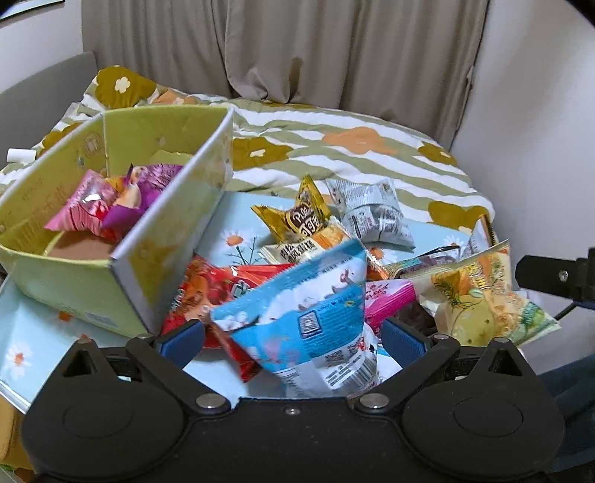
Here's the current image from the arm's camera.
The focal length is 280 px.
Question: Does this frame include the green box? True or false?
Answer: true

Question: Locate a grey packet with one point.
Answer: (374, 211)

Question: Point to a gold packet, then give the depth in m.
Answer: (297, 220), 0.310m

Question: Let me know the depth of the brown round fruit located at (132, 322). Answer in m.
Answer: not visible

Question: Point to the blue snack packet.
Answer: (312, 316)

